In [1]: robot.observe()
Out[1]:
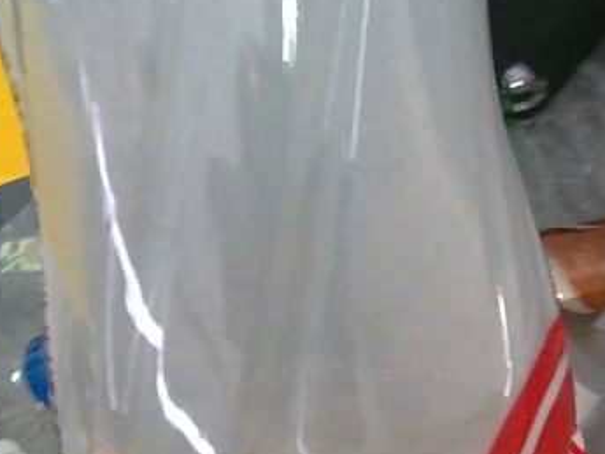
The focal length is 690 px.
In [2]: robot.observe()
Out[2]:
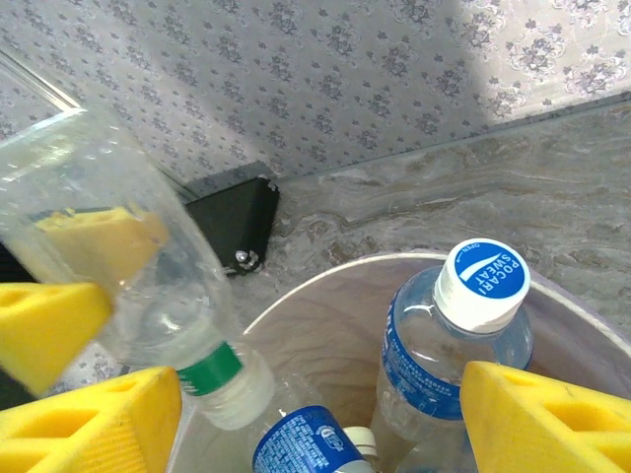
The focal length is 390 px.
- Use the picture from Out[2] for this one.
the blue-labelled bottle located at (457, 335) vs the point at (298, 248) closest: blue-labelled bottle located at (457, 335)
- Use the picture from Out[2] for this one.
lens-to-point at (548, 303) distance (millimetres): 163
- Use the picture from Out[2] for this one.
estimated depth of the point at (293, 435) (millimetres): 210
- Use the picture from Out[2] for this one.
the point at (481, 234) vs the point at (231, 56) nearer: point at (481, 234)
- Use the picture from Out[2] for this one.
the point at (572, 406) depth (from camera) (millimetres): 71
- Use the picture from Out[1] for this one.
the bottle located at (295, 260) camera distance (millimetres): 58
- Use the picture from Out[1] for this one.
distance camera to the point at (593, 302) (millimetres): 405
